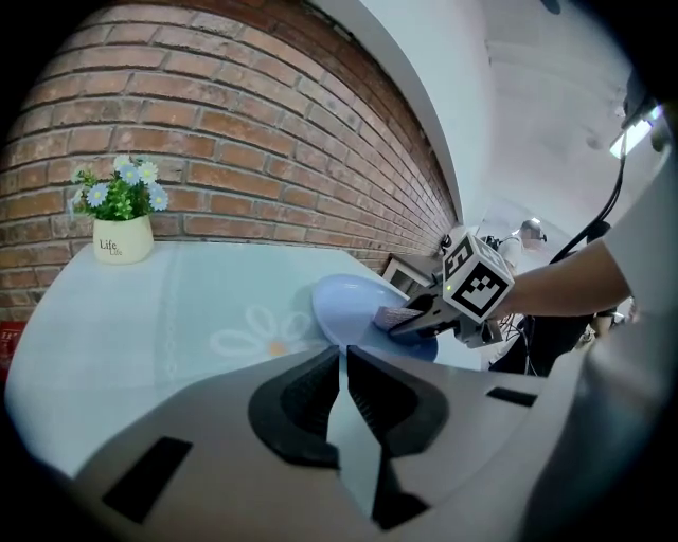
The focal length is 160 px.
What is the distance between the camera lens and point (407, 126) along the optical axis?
0.536 m

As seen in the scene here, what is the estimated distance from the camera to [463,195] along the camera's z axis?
45.88 inches

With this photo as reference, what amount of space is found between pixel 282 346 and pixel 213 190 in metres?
0.363

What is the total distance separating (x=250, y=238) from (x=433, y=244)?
6.407ft

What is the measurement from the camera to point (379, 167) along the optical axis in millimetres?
579

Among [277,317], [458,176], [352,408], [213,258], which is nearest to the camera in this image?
[352,408]

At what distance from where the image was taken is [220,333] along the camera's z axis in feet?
0.532

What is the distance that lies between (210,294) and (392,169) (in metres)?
0.782

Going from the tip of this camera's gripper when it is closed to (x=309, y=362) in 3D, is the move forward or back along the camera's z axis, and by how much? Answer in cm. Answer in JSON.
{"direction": "back", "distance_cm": 2.5}

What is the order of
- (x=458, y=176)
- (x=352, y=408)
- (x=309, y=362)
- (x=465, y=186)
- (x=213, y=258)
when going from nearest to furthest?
(x=309, y=362)
(x=352, y=408)
(x=213, y=258)
(x=458, y=176)
(x=465, y=186)

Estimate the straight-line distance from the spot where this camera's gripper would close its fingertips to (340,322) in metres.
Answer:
0.158

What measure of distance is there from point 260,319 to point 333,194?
0.454 meters

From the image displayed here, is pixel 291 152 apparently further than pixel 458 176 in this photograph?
No

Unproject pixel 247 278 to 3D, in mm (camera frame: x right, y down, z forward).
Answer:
(-170, 17, 275)

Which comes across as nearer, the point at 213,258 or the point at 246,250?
the point at 213,258

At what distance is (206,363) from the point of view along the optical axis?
0.124 metres

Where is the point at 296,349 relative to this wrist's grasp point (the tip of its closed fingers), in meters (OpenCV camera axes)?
(-0.063, 0.049, 0.079)

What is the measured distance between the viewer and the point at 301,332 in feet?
0.713

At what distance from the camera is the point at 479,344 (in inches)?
7.17

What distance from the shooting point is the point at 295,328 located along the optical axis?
8.65 inches

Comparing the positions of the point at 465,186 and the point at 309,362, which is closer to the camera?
the point at 309,362

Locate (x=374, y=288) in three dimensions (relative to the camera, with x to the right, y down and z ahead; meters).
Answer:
(0.086, 0.045, 0.384)

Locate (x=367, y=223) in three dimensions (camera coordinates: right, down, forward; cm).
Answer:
(12.9, -21.3, 71.8)

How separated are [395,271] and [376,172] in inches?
26.07

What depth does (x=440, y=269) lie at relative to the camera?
0.702 feet

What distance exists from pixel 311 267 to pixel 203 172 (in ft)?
1.120

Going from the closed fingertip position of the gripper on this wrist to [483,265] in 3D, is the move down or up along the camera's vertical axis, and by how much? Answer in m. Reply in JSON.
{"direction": "up", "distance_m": 0.058}
